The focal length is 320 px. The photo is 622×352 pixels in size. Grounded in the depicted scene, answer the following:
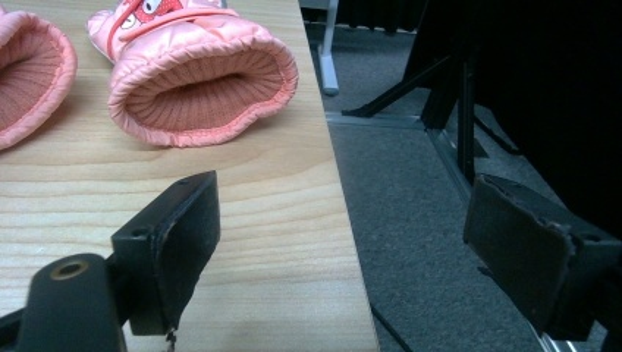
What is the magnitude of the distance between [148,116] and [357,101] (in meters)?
1.323

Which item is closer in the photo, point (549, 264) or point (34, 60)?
point (549, 264)

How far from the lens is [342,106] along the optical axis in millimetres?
1376

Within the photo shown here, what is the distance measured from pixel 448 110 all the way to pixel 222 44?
1.270 metres

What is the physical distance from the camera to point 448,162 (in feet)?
3.853

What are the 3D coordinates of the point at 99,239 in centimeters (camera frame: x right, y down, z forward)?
(-8.9, 2.7, 13.4)

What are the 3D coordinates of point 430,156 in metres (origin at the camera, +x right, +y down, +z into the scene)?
(0.452, -0.073, 1.200)

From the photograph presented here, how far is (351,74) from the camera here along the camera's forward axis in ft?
5.282

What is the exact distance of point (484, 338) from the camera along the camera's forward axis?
2.423ft

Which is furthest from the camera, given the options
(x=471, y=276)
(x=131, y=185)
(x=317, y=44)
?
(x=317, y=44)

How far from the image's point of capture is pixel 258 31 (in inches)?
6.20

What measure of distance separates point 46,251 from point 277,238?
0.093 m

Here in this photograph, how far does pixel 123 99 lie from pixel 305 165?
9.5cm

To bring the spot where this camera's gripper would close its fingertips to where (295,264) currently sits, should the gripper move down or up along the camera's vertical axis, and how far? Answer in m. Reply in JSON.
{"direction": "down", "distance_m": 0.032}

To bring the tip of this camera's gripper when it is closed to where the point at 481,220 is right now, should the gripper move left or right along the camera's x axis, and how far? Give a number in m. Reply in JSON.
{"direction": "right", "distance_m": 0.038}

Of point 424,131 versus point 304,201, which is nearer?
point 304,201

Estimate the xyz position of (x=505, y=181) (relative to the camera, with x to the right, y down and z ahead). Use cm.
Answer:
(5.3, 0.1, 8.6)

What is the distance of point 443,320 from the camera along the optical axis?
29.85 inches

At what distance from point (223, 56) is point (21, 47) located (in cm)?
10.9

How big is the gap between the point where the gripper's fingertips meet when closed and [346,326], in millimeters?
51

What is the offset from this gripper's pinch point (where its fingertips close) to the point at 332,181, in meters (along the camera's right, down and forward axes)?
(0.003, -0.004, 0.062)

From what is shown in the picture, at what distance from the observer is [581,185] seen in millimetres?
984

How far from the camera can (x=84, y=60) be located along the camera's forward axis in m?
0.236

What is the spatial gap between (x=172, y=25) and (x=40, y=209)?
0.342 feet

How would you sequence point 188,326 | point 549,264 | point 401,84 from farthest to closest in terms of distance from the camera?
point 401,84 > point 188,326 > point 549,264

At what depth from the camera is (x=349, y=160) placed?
1130mm

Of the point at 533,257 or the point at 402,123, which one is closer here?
the point at 533,257
